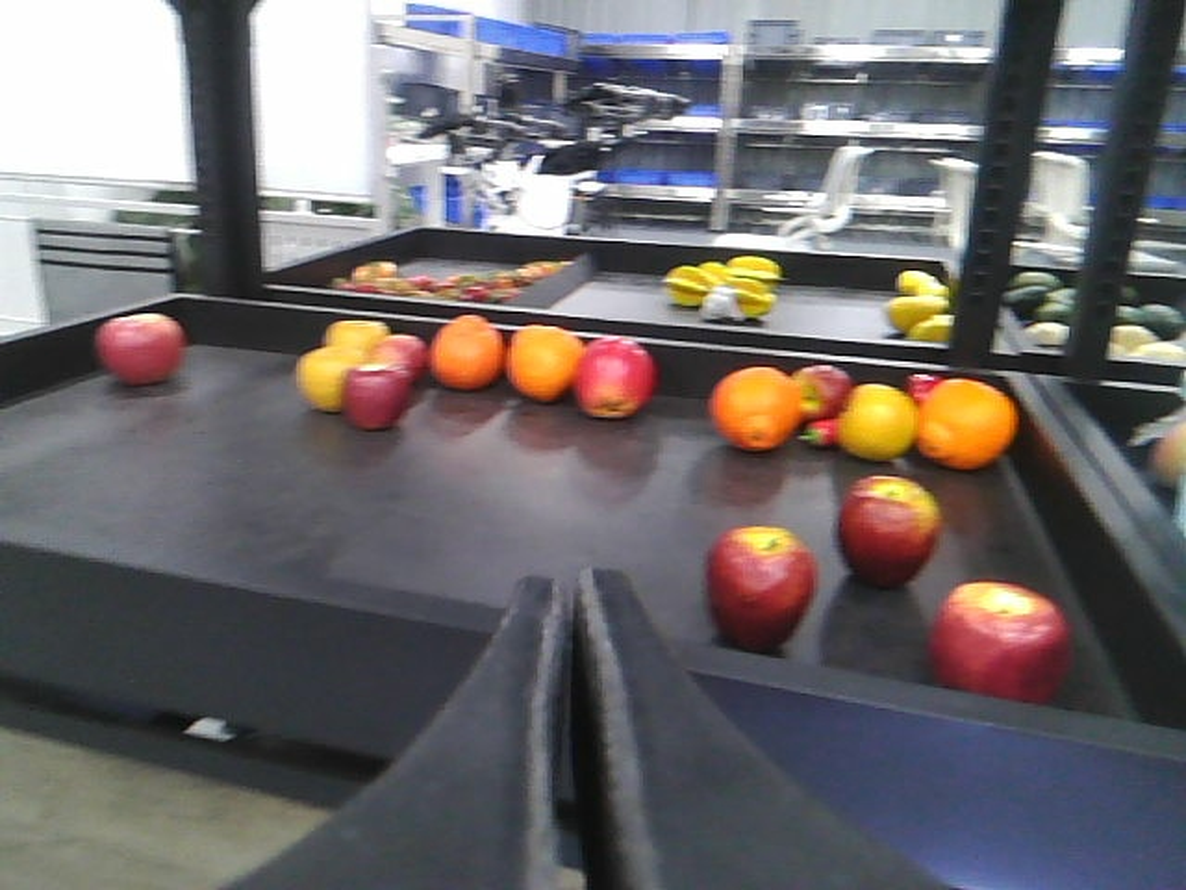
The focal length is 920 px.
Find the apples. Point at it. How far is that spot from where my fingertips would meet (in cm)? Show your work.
Where the fingertips would meet: at (572, 639), depth ≈ 12.0 cm
Apples: at (760, 584), depth ≈ 60.0 cm
Forward = object depth - fingertip depth = 60.0 - 12.0 = 48.0 cm
Right of the fingertips ≈ 12.4 cm
Down from the fingertips ≈ 8.3 cm
Total distance = √(forward² + right² + down²) = √(48.0² + 12.4² + 8.3²) = 50.3 cm
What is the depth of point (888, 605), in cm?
70.1
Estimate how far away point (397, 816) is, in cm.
6.8
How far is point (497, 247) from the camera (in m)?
2.054
